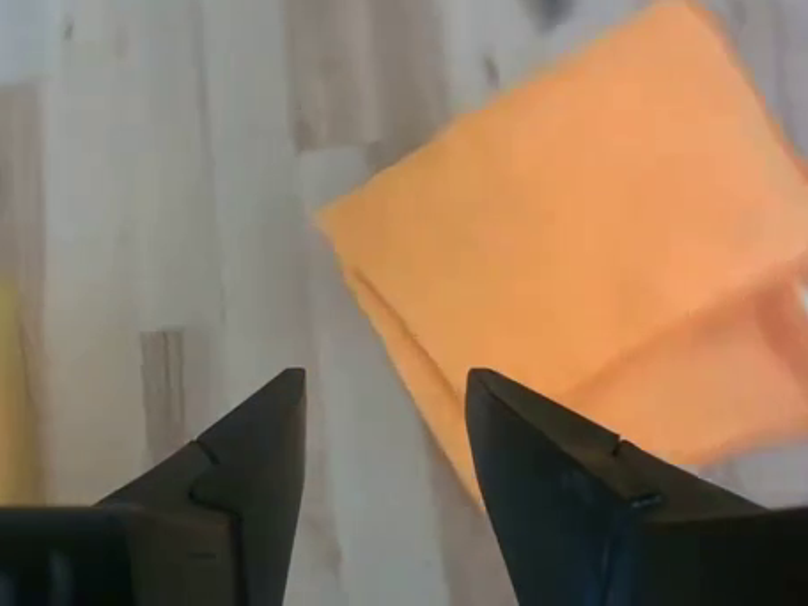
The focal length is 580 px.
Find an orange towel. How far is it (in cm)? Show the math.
Location: (583, 250)
Endpoints: (509, 92), (720, 455)
Apparent span = sqrt((720 - 509)^2 + (455 - 92)^2) = 420 px
Physical span: about 18.6 cm
Distance from the camera = focal length * physical span / apparent span = 580 * 18.6 / 420 = 25.7 cm
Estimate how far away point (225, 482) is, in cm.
6.3
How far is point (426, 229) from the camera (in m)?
0.271
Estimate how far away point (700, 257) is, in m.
0.252
